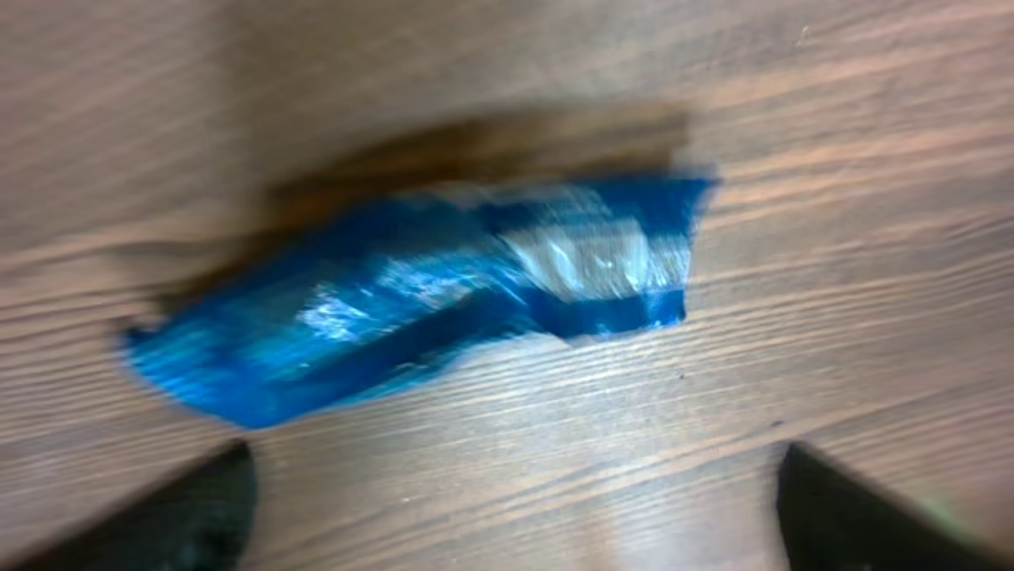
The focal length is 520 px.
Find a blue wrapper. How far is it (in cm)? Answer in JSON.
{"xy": [446, 270], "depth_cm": 13.4}
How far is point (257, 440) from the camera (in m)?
0.218
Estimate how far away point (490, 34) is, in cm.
13.5
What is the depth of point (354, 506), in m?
0.249
